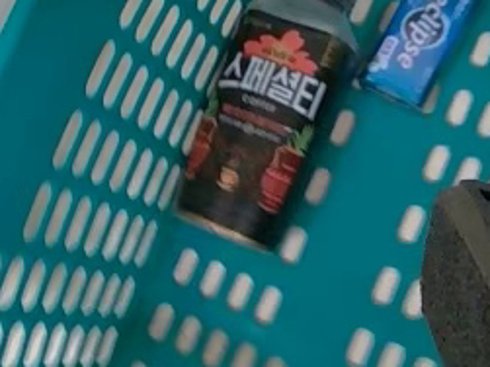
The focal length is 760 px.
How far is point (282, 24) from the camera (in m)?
0.40
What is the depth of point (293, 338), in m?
0.43
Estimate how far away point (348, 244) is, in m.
0.44
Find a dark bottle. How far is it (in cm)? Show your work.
Position in the image: (291, 49)
Edge pixels: (222, 70), (325, 112)
Size in the image = sqrt((325 - 222)**2 + (112 - 70)**2) = 111 px
Real size ~ 5.9 cm
Distance from the camera = focal length * real size / size in the image = 760 * 5.9 / 111 = 40.4 cm
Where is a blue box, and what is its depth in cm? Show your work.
Position in the image: (426, 26)
Edge pixels: (390, 20), (450, 53)
Size in the image = sqrt((450 - 390)**2 + (53 - 20)**2) = 68 px
Real size ~ 3.8 cm
Distance from the camera = focal length * real size / size in the image = 760 * 3.8 / 68 = 42.5 cm
